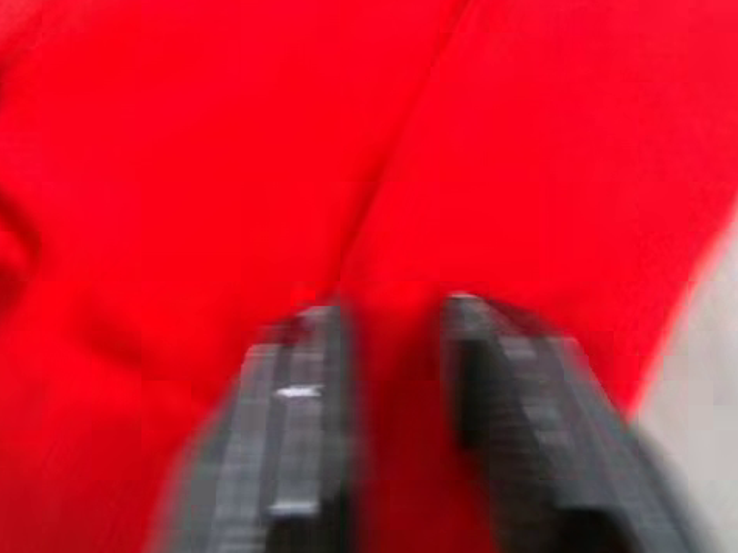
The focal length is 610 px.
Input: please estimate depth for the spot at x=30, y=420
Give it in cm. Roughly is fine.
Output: 10 centimeters.
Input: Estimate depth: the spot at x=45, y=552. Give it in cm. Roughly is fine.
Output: 9 centimeters.
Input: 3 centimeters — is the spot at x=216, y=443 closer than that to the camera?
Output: No.
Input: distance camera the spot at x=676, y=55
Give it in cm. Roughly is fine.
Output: 11 centimeters.
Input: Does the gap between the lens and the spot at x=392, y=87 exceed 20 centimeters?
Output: No.
